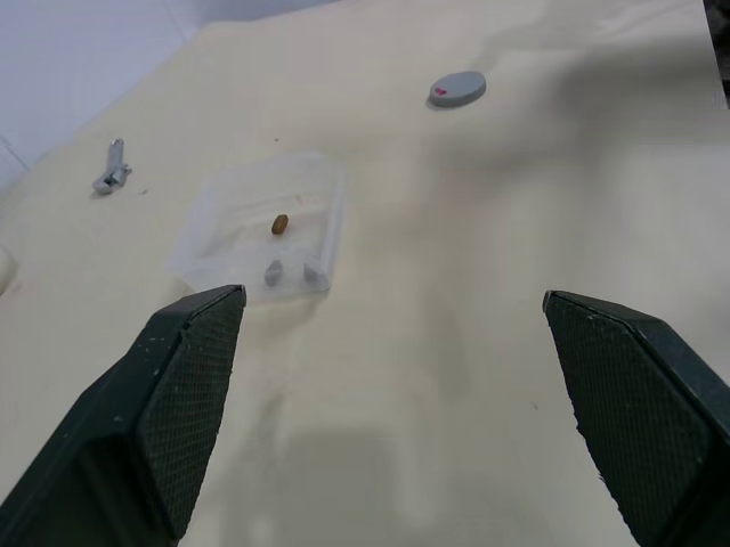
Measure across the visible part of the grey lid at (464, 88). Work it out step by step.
Actual size ~ 4.9 cm
Endpoints: (430, 93), (486, 85)
Apparent size = sqrt((486 - 430)**2 + (93 - 85)**2) = 57 px
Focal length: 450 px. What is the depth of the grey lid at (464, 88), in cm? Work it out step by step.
Depth = focal length * actual size / apparent size = 450 * 4.9 / 57 = 38.7 cm
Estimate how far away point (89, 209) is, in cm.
47.7
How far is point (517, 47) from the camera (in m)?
0.443
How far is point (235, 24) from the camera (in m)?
0.852
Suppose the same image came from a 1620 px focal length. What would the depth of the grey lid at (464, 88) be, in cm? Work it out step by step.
Depth = focal length * actual size / apparent size = 1620 * 4.9 / 57 = 139.3 cm
